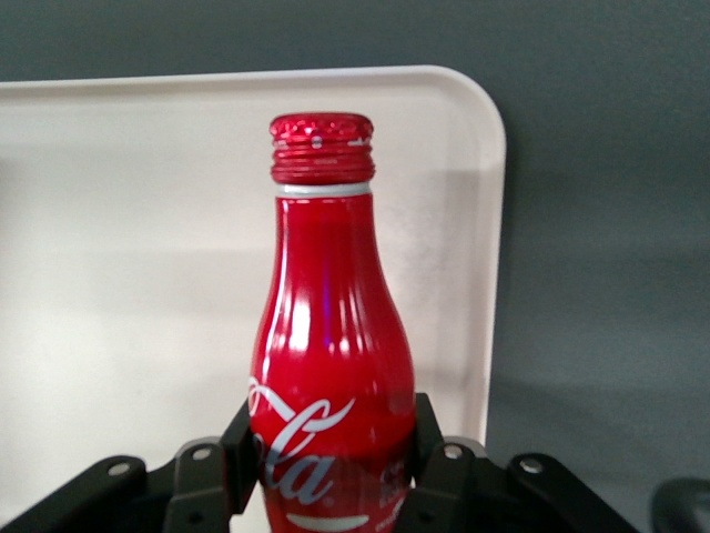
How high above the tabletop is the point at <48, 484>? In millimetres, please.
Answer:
Its height is 0 mm.
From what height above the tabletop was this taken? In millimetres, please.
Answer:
It's 209 mm up.
